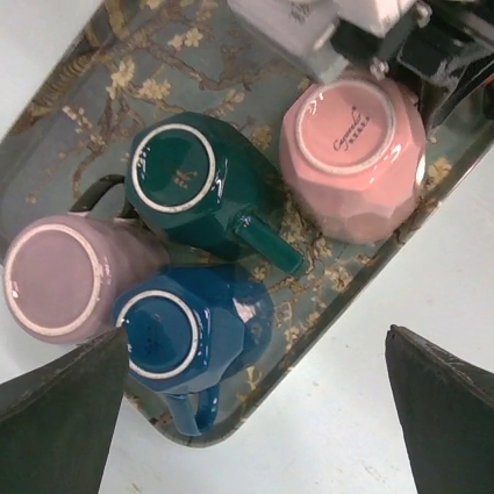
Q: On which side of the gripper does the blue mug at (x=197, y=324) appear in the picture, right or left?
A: left
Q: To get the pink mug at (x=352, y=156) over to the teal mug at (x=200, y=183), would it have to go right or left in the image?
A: left
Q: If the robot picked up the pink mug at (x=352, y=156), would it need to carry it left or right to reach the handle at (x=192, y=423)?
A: left
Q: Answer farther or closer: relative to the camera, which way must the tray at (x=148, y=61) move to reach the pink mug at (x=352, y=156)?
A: closer
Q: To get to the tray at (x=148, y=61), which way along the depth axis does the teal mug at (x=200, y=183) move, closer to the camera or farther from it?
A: farther
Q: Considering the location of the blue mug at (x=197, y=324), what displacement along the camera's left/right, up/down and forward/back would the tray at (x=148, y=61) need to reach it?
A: right: 5.9 cm, down: 20.2 cm and back: 13.3 cm
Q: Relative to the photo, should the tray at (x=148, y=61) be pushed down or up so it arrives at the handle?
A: down
